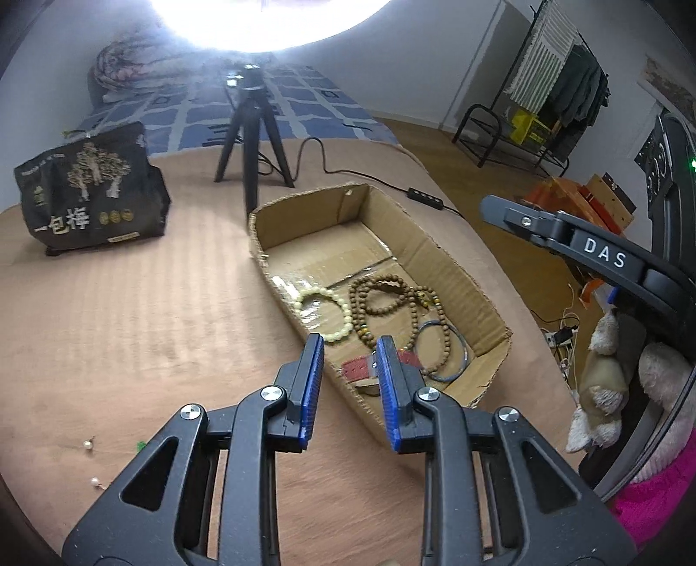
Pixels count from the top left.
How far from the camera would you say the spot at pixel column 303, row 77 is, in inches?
The camera is 36.0 in from the spot at pixel column 303, row 77.
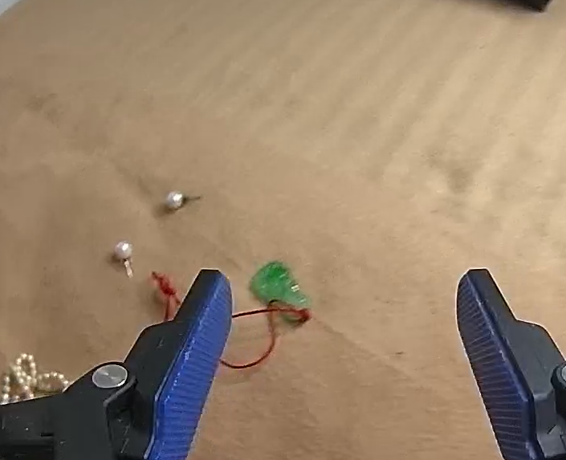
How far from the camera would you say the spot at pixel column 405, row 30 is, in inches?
The camera is 11.5 in from the spot at pixel column 405, row 30.
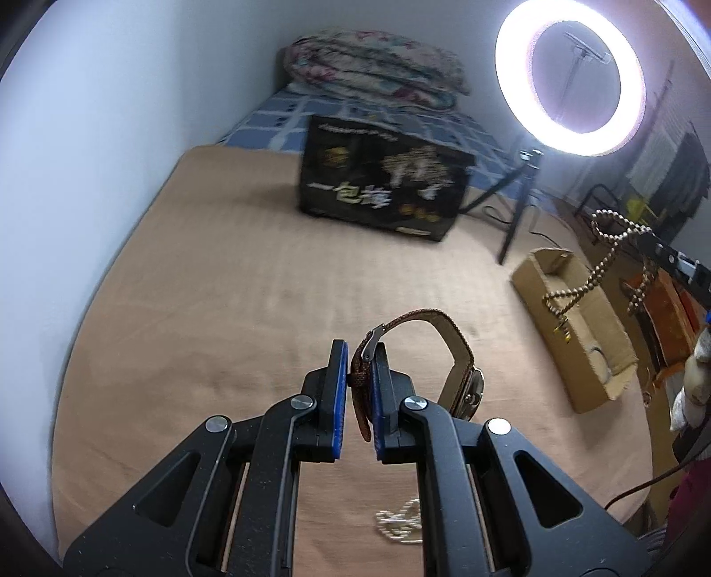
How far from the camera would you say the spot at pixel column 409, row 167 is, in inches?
The camera is 13.5 in from the spot at pixel column 409, row 167.
